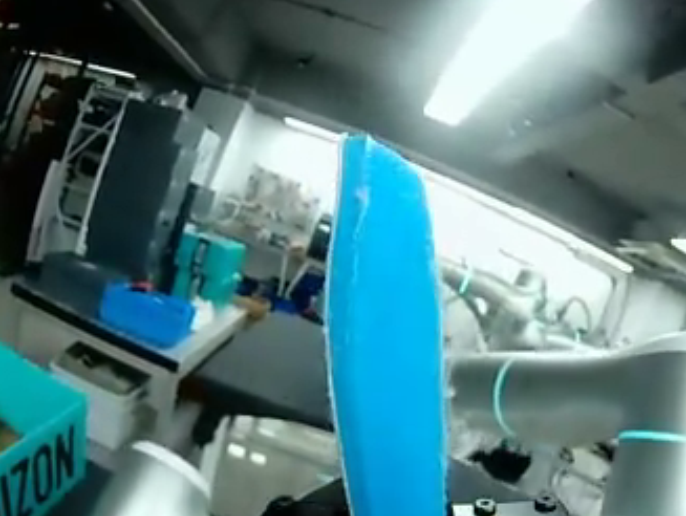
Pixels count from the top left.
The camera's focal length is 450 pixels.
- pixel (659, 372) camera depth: 26 cm
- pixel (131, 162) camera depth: 173 cm
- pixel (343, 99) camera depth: 471 cm
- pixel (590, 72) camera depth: 250 cm
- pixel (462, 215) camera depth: 463 cm
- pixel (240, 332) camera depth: 191 cm
